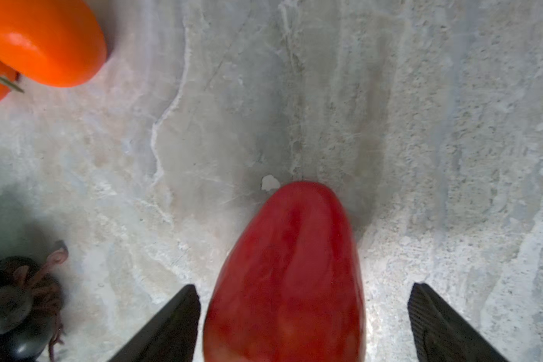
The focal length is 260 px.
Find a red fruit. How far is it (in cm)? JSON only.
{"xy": [284, 328], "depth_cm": 7.8}
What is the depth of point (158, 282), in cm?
13.3
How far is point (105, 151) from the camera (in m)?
0.13
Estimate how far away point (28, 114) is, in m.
0.13
